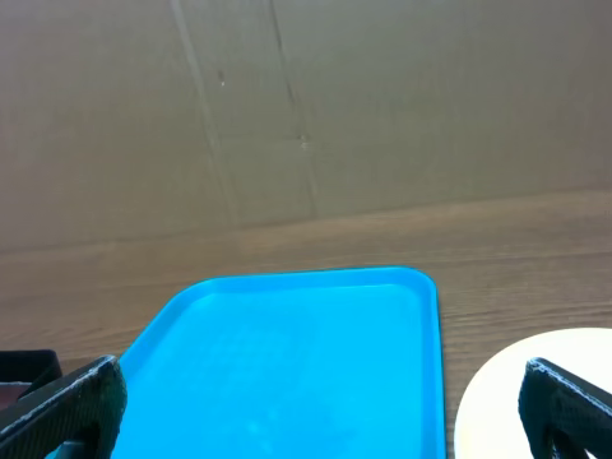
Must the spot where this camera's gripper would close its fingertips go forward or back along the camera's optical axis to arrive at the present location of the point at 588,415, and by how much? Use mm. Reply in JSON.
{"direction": "back", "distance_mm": 25}

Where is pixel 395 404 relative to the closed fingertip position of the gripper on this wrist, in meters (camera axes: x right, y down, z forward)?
(0.065, 0.097, 0.214)

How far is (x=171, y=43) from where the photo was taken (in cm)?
59.9

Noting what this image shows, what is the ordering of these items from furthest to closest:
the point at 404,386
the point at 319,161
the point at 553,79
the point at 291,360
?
the point at 319,161
the point at 553,79
the point at 291,360
the point at 404,386

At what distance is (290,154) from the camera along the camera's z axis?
2.067 feet

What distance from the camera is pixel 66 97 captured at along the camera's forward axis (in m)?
0.675

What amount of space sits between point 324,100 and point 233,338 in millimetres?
349

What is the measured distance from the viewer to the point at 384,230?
1.901 feet

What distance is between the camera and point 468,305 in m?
0.394

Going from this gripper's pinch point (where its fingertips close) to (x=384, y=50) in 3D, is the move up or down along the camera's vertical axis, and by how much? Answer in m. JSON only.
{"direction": "up", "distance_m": 0.270}

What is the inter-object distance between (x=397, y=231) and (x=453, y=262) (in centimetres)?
11.4

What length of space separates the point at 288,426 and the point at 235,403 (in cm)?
5.6

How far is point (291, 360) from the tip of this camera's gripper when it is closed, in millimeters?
296

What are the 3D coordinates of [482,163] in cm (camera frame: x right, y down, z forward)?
(24.8, -9.2, 57.0)

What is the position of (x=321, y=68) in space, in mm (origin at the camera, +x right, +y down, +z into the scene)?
(22, -222, 566)

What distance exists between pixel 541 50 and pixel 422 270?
31.4 centimetres

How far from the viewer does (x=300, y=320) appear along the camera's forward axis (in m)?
0.429

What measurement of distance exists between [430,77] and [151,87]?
0.412 m

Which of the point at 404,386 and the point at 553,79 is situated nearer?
the point at 404,386

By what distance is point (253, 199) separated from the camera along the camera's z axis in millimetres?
676

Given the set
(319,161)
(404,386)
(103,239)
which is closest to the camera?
(404,386)

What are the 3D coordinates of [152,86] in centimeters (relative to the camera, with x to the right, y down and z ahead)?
(-23.3, -21.8, 63.3)

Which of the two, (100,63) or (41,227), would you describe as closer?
(100,63)

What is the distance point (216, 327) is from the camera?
451 millimetres

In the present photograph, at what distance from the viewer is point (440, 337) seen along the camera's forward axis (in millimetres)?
363

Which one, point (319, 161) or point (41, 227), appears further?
point (41, 227)

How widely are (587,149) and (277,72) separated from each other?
432 millimetres
